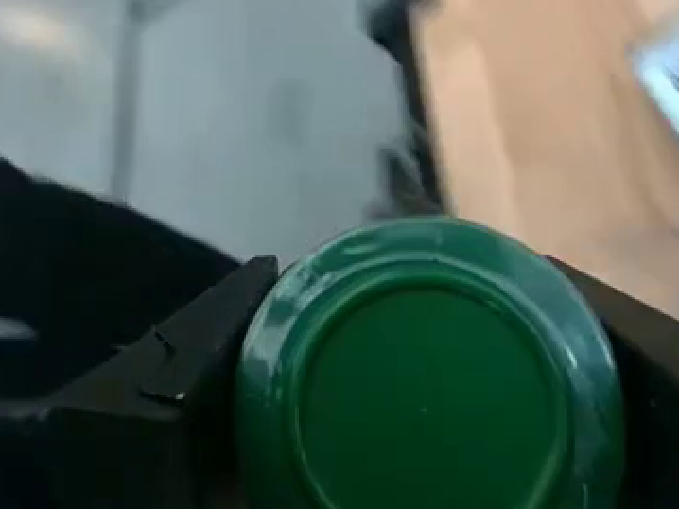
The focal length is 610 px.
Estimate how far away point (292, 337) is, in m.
0.074
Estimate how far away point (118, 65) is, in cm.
242.2
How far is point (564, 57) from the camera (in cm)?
36.3
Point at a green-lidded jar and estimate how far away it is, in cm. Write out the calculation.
Pixel: (430, 368)
Edges: (239, 364), (615, 364)
Size in pixels = 615 - 239 = 376 px
Physical size ≈ 4.4 cm
Depth = focal length · physical size / size in pixels = 610 · 4.4 / 376 = 7.1 cm
